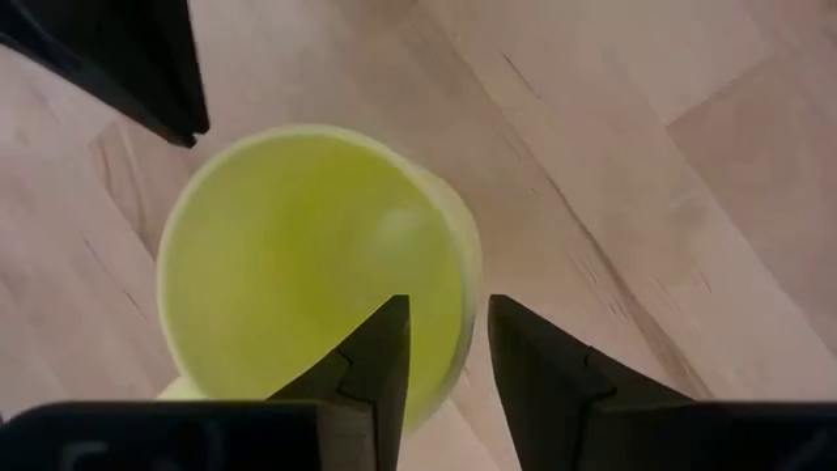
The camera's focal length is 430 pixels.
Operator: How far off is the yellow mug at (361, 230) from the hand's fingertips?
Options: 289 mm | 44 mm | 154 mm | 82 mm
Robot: 82 mm
